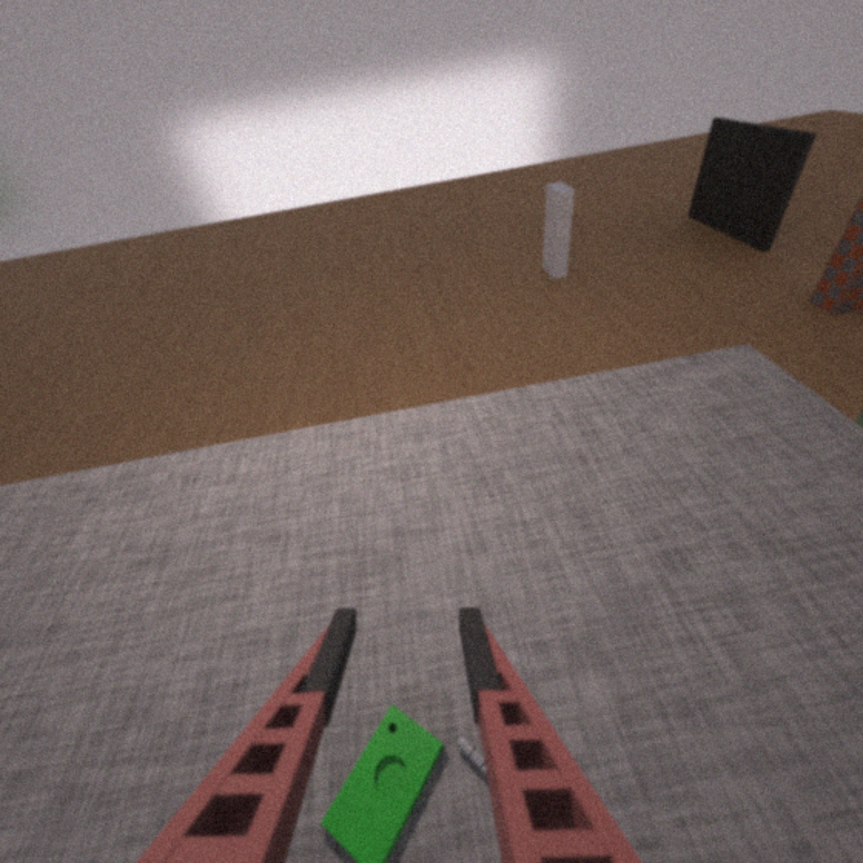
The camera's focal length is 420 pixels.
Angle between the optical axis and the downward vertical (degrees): 48 deg
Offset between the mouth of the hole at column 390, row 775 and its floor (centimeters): 0.4 cm
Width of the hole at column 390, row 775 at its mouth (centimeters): 1.8 cm
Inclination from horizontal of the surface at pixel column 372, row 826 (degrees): 0 deg
